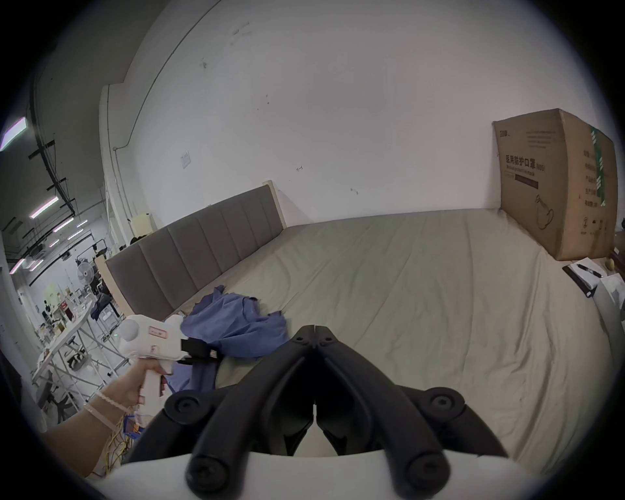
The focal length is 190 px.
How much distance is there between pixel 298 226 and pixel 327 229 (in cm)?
35.6

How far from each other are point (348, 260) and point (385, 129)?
2.545ft

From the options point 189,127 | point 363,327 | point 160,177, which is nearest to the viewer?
point 363,327

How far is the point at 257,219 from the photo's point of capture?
1.165m

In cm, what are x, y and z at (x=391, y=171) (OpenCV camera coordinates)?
(45.0, -45.0, 93.8)

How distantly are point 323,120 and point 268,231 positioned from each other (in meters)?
0.811

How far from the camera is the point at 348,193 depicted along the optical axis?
3.653 feet

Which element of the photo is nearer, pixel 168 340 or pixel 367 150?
pixel 168 340

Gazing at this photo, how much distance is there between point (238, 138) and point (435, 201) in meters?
1.477

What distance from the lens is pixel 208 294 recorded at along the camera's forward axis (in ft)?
2.405

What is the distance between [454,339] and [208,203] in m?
2.137

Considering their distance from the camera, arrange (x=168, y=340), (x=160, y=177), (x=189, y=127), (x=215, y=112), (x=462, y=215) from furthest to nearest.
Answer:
(x=160, y=177)
(x=189, y=127)
(x=215, y=112)
(x=462, y=215)
(x=168, y=340)

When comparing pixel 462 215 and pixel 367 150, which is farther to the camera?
pixel 367 150

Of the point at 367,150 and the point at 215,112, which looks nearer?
the point at 367,150

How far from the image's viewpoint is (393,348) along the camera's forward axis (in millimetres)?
307

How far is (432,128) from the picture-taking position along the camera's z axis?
0.710 meters

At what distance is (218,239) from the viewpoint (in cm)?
90.6

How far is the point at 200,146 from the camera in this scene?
144.2 cm

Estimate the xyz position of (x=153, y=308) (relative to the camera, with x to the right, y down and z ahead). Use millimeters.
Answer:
(-677, 249, 574)

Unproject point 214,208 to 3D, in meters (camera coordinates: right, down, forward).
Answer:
(-0.525, -0.227, 0.893)

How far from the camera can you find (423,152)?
0.800 meters

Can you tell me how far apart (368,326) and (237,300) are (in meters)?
0.418

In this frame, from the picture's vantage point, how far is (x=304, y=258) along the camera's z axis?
0.793 meters
